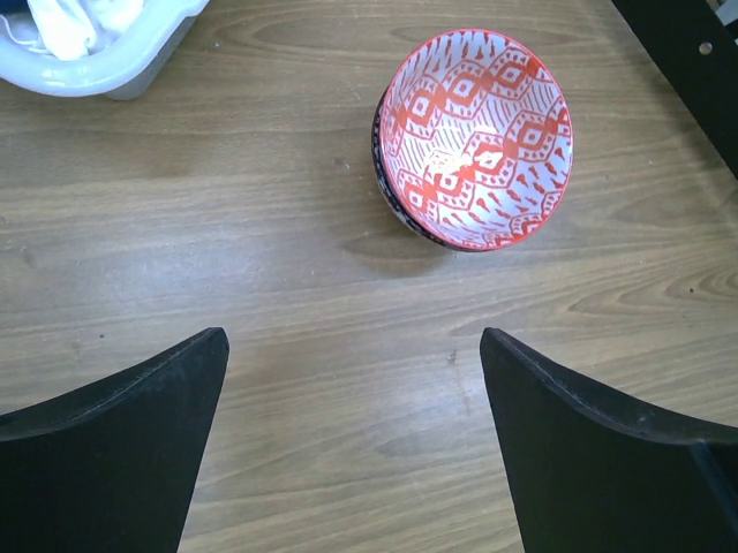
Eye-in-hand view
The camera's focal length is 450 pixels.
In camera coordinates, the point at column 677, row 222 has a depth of 36.8 centimetres.
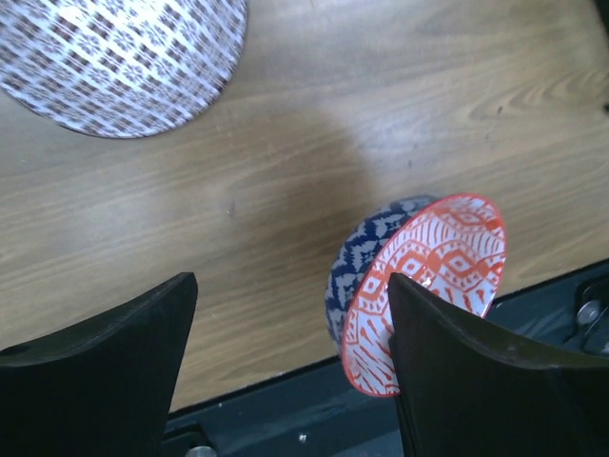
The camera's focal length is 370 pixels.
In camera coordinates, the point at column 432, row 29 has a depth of 24.7 centimetres.
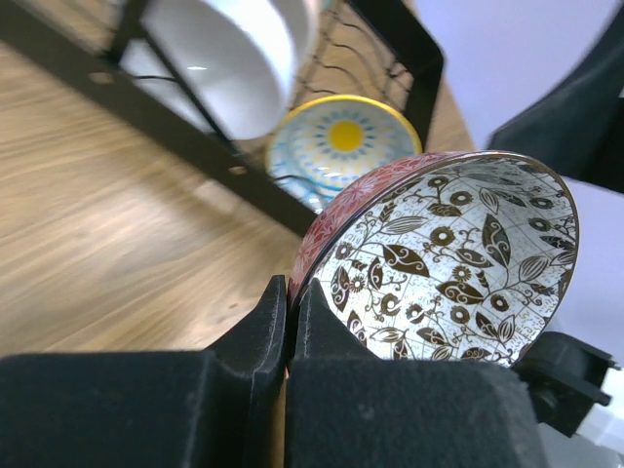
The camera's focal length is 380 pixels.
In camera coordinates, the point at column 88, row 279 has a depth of 24.9 centimetres.
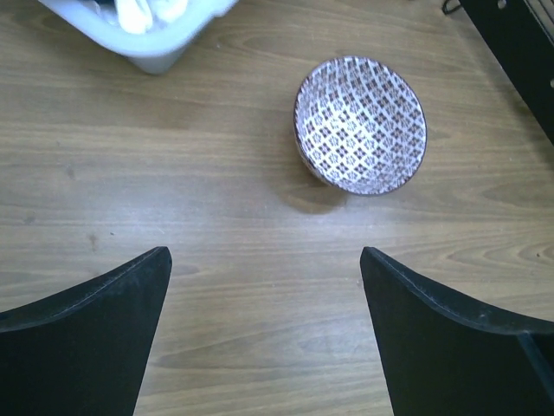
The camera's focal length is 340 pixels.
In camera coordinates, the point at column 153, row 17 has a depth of 21.4 centimetres.
